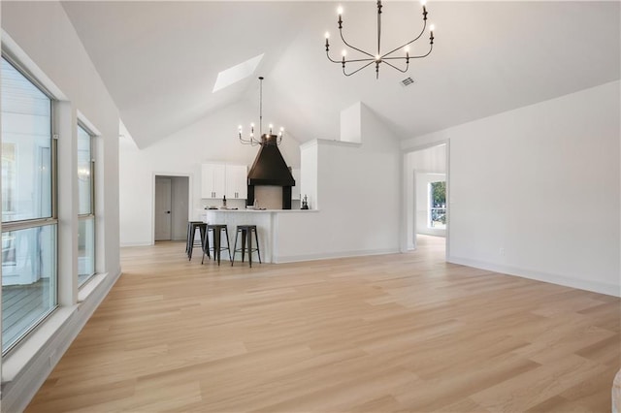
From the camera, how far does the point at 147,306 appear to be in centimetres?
318

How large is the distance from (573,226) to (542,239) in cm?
44

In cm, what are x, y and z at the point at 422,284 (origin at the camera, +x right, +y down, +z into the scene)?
(154, 107, 416)

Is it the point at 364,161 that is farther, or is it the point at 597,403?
the point at 364,161

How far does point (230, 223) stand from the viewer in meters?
5.96

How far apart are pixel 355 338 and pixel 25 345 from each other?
7.16 feet

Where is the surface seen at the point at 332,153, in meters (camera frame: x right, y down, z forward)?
(0.45, -1.09, 6.24)

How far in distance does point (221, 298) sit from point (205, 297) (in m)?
0.20

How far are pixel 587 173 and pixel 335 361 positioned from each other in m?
4.17

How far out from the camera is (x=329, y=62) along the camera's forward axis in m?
5.78

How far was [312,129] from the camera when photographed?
339 inches

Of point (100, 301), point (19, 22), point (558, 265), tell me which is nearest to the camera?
point (19, 22)

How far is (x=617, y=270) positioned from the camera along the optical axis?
3660 millimetres

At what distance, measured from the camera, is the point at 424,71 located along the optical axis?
191 inches

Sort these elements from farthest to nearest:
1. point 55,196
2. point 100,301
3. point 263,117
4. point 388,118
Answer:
point 263,117, point 388,118, point 100,301, point 55,196

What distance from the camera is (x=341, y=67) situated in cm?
569

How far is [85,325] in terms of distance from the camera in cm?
267

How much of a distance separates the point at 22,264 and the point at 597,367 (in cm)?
390

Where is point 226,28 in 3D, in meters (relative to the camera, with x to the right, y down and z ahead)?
(-1.02, -2.17, 3.68)

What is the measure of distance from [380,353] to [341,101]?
568 cm

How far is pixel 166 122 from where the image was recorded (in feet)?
21.6

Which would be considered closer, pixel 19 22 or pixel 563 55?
pixel 19 22

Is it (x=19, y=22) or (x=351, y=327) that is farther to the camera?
(x=351, y=327)
